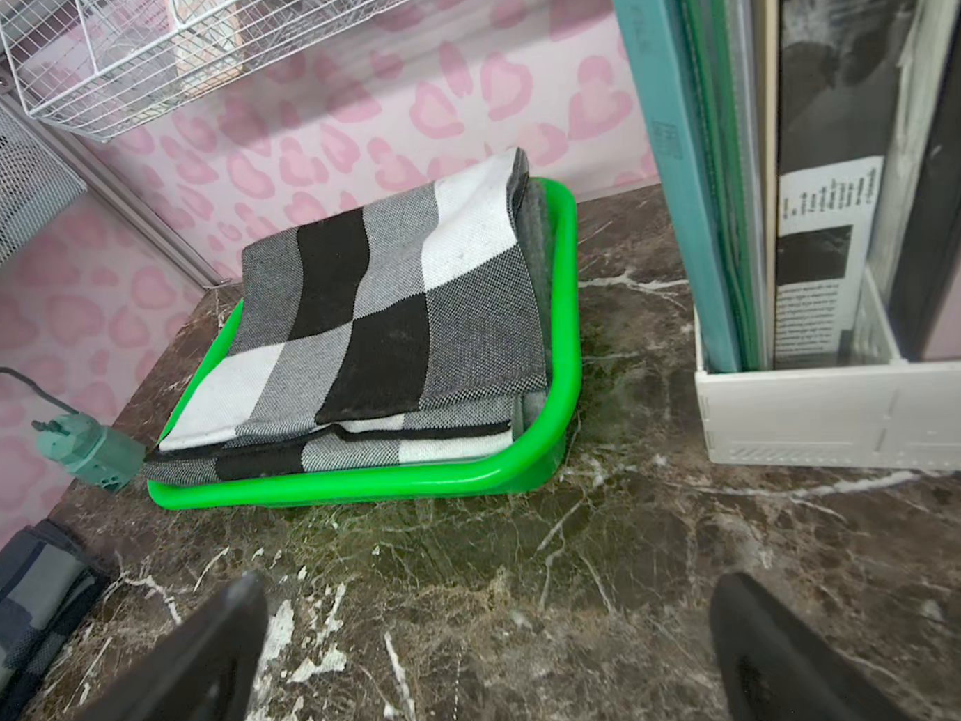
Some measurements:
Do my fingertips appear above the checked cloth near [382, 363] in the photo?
No.
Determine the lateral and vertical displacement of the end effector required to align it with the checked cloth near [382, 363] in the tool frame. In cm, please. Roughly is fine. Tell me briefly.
Shift 7 cm to the left and 7 cm down.
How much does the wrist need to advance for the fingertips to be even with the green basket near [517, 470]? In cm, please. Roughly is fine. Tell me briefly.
The green basket near [517, 470] is 13 cm ahead.
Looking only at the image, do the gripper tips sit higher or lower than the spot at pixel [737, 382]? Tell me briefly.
The gripper tips are lower in the image.
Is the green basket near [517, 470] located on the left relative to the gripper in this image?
No.
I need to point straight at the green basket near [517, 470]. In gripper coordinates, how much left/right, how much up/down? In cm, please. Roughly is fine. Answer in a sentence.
It's 2 cm to the right and 8 cm down in the gripper's frame.
